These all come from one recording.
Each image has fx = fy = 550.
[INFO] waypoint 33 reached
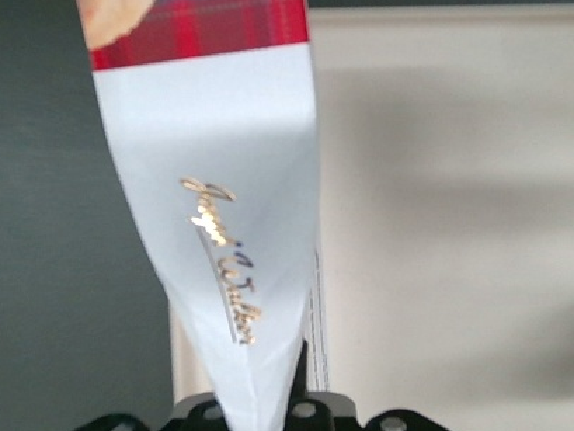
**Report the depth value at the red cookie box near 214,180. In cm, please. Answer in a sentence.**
The distance between the camera and the red cookie box near 214,180 comes out to 9.9 cm.

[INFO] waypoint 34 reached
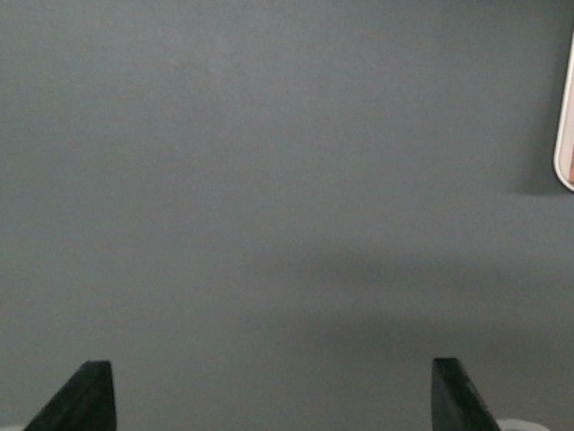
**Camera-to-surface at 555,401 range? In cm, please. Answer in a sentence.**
The surface at 555,401 has a depth from the camera of 58.7 cm.

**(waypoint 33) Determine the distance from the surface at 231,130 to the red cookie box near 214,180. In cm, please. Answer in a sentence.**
The Euclidean distance from the surface at 231,130 to the red cookie box near 214,180 measures 1.0 cm.

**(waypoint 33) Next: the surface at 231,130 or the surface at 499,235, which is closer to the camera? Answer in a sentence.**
Of the surface at 499,235 and the surface at 231,130, the one nearer the lens is the surface at 231,130.

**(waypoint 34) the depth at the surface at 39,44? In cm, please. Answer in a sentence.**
The camera sees the surface at 39,44 at a depth of 53.2 cm.

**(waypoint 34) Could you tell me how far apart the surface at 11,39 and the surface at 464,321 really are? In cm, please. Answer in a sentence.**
In the real scene, the surface at 11,39 and the surface at 464,321 are separated by 54.0 cm, point to point.

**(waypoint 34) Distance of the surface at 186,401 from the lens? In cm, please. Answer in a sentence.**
The distance between the camera and the surface at 186,401 comes out to 60.0 cm.

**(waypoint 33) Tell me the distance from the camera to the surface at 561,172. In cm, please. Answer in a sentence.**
The camera is separated from the surface at 561,172 by 27.8 cm.

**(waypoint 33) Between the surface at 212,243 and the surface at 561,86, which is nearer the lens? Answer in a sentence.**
Of the surface at 561,86 and the surface at 212,243, the one in front from the camera's view is the surface at 212,243.

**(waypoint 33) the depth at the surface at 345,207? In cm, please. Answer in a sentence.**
The range from the camera to the surface at 345,207 is 28.4 cm.

